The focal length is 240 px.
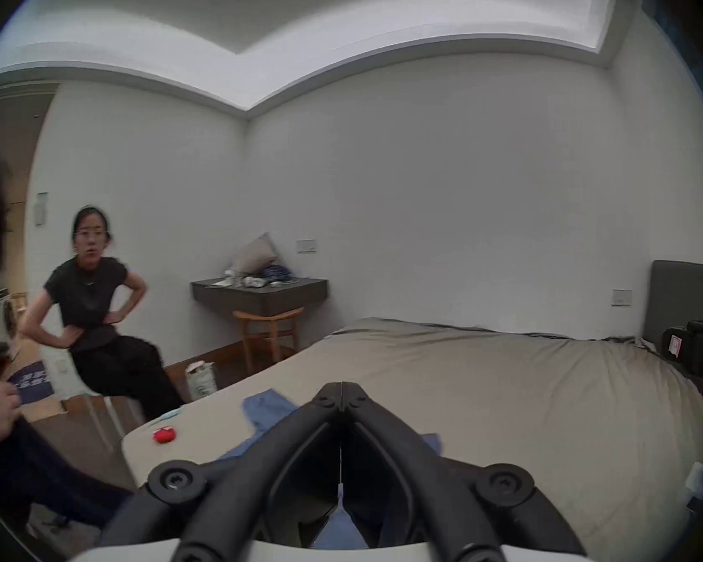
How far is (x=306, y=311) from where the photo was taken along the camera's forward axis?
6.102 feet

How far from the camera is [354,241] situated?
5.217 feet

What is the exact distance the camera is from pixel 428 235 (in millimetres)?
1358

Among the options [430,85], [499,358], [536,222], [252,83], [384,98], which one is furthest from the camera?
[252,83]

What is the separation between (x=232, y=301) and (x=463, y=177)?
1573 mm

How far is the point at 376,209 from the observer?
58.44 inches

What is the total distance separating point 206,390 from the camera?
1111mm

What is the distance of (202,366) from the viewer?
1.143 metres

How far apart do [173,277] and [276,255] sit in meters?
0.884

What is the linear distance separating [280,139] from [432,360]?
200.2 centimetres

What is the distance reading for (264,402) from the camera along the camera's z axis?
631 millimetres

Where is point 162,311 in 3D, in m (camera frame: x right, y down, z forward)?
(-1.433, 0.234, 1.433)

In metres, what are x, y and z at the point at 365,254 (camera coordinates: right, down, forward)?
(0.093, -0.173, 1.563)

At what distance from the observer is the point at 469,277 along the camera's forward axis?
1.275 meters

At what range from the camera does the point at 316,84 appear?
1495 mm

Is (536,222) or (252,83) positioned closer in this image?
(536,222)

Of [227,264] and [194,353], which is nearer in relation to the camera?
[194,353]

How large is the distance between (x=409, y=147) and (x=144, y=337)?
227.3 cm

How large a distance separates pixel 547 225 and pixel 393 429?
1.477m

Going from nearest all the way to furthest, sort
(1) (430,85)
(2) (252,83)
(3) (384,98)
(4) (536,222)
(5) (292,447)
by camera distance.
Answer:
(5) (292,447) → (4) (536,222) → (1) (430,85) → (3) (384,98) → (2) (252,83)

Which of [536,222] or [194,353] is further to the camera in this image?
[194,353]

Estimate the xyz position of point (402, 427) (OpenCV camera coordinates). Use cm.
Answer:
(1.8, 5.2, 7.3)

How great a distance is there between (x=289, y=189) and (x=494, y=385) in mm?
1844
